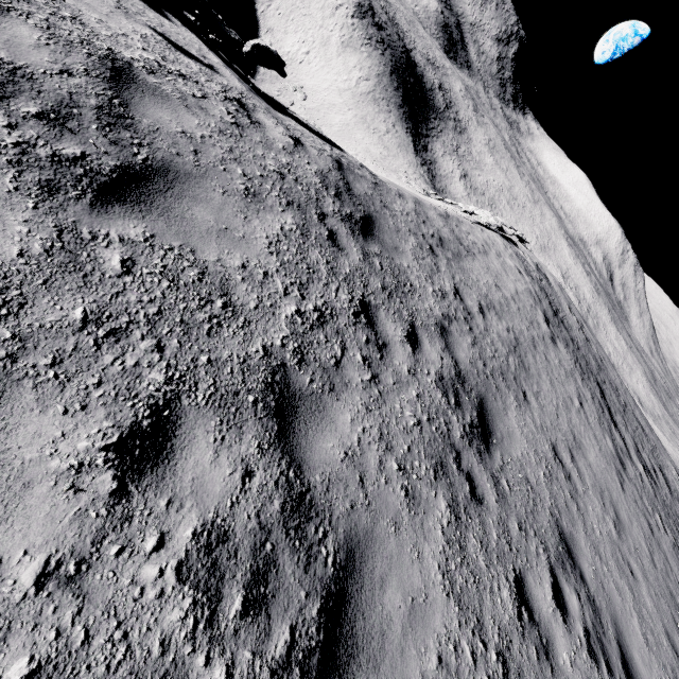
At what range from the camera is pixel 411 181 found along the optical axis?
165 ft

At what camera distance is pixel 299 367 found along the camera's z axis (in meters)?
3.49

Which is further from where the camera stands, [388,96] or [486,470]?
[388,96]

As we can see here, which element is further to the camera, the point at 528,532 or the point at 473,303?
the point at 473,303

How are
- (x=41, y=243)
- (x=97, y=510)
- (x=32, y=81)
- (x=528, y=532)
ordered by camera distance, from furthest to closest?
(x=528, y=532), (x=32, y=81), (x=41, y=243), (x=97, y=510)

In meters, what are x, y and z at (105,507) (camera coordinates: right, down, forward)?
(-1.35, 0.97, 1.95)

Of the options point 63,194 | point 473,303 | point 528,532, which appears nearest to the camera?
point 63,194

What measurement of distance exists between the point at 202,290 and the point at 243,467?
1.62m

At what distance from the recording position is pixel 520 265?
17.7m

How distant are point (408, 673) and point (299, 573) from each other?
50.9 inches

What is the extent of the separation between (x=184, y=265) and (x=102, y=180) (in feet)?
3.17

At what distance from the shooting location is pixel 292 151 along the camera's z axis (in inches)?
226

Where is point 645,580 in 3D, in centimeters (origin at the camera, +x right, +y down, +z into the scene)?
(676, 533, 750)

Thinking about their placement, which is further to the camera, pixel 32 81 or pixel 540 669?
pixel 540 669

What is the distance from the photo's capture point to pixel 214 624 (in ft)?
6.69

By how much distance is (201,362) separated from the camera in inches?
109

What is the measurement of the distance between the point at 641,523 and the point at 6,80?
48.7ft

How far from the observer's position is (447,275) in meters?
8.25

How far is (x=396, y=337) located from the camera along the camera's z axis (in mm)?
5105

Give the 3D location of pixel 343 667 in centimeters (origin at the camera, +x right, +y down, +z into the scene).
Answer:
(3, 233, 241)

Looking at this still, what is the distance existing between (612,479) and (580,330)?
44.3ft

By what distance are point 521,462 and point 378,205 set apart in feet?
19.2

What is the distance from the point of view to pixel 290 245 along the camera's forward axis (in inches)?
173
